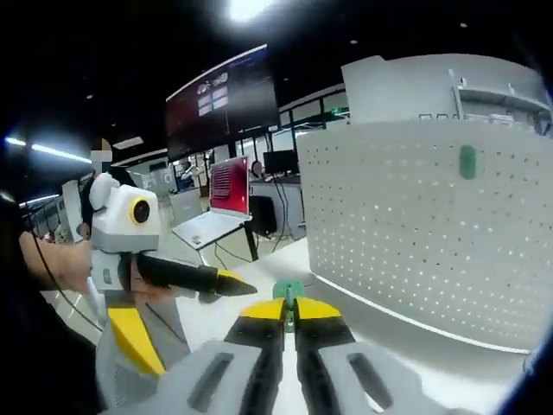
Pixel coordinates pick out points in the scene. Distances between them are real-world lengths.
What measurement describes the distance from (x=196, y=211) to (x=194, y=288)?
437.1 cm

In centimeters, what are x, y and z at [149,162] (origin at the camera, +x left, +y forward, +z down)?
(459.8, 467.9, -168.7)

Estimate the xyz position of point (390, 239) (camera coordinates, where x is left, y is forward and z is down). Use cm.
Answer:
(-18.0, 28.0, 4.6)

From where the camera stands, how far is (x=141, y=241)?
0.138 meters

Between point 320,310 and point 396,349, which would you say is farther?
point 396,349

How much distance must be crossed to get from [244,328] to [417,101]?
2894mm

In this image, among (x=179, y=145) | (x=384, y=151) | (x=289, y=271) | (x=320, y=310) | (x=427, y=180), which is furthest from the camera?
(x=179, y=145)

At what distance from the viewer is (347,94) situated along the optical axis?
2.452 meters

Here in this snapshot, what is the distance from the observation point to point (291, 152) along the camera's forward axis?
300.3cm

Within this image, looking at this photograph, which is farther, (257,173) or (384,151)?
(257,173)

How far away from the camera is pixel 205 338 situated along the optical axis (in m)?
0.303

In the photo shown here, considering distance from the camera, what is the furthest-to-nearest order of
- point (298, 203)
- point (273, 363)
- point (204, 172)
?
point (204, 172), point (298, 203), point (273, 363)

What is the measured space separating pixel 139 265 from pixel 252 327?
0.160 m

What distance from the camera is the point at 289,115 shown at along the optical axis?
4482 millimetres

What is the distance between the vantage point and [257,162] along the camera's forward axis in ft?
13.073

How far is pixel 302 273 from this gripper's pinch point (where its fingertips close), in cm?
41.2

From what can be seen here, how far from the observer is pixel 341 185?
339 mm

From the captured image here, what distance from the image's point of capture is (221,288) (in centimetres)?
17.9

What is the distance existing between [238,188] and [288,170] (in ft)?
7.907

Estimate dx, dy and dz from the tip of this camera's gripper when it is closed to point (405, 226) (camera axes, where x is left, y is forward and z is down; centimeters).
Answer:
(-18.0, 12.4, -3.3)

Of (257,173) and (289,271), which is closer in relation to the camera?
(289,271)

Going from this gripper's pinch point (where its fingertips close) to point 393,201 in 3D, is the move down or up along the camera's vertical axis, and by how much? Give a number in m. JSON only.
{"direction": "up", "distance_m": 0.072}

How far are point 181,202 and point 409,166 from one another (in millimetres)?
4452

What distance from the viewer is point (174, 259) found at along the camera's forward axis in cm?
16.7

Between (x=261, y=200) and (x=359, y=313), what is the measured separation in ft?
7.828

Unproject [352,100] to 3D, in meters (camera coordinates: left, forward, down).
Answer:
(-1.051, 2.434, -1.814)

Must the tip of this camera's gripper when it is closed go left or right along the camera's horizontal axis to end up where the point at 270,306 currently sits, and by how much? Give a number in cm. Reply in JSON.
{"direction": "left", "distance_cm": 2.1}
